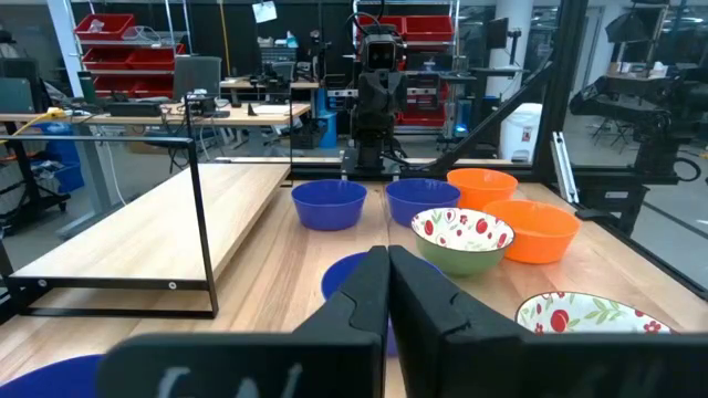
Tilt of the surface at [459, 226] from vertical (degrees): 22
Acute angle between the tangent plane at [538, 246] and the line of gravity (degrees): 12
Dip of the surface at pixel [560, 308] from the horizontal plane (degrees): 61
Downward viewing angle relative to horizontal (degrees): 20
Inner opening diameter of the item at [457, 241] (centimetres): 11.4
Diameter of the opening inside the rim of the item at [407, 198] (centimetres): 10.9
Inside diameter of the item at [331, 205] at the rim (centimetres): 10.8
